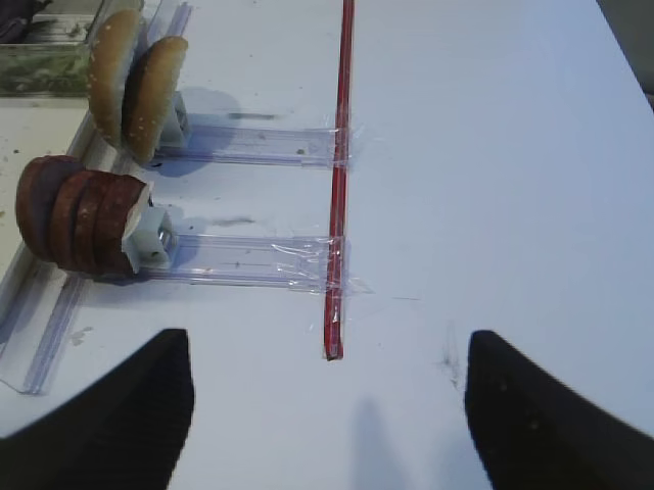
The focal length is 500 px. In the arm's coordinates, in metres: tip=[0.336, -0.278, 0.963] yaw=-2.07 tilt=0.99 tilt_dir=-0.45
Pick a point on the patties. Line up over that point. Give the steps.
Patties: pixel (77, 214)
Going straight down, the gripper lands at: (347, 484)
Error right in the picture ~ -0.149 m
Error up in the picture ~ 0.129 m
Picture right, in the arm's axes = (cos(yaw), sin(yaw)) = (cos(-2.07), sin(-2.07)) = (-0.479, -0.878)
Picture up, in the arm's axes = (-sin(yaw), cos(yaw)) = (0.878, -0.479)
Move = error right * picture right + error up * picture up = -0.149 * (-0.479, -0.878) + 0.129 * (0.878, -0.479) = (0.185, 0.069) m
Goal = tip + move = (0.336, -0.278) + (0.185, 0.069) = (0.521, -0.209) m
Length of the move = sqrt(0.185**2 + 0.069**2) = 0.197 m
Lined up to begin with (within 0.02 m)? 0.197 >= 0.02, so no
